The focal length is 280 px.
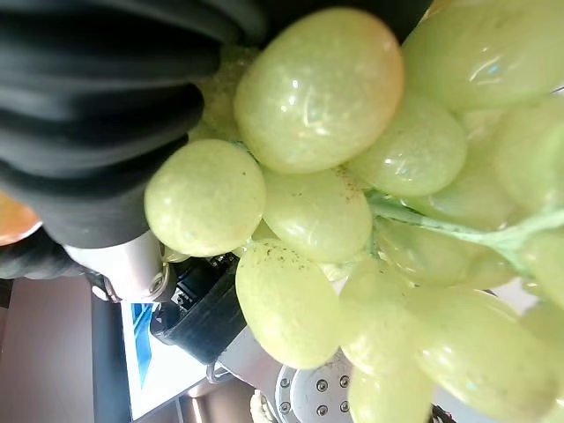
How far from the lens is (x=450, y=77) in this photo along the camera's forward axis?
0.210 feet

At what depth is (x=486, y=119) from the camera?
0.220 feet

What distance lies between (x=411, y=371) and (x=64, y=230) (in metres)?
0.10

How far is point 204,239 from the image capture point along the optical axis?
63 millimetres

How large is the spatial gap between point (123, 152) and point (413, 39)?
0.07 metres

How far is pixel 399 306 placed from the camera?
0.08 m

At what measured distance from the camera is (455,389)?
72mm

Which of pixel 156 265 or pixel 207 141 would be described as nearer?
pixel 207 141

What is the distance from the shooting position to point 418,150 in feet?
0.22

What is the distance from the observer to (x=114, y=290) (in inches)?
3.95

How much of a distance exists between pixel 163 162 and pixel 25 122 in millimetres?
24

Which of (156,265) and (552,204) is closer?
(552,204)

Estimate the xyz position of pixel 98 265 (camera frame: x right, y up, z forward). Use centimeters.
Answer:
(-5.0, -1.2, 8.2)

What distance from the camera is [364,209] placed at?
0.07m

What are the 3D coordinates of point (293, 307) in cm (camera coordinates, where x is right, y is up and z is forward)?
(0.6, -2.1, 7.1)

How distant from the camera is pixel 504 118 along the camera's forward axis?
2.53 inches

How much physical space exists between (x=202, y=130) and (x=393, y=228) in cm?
6.2

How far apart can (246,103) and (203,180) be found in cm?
2.0

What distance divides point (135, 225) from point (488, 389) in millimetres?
94

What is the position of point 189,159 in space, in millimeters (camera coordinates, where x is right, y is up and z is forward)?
(-18, 15, 61)
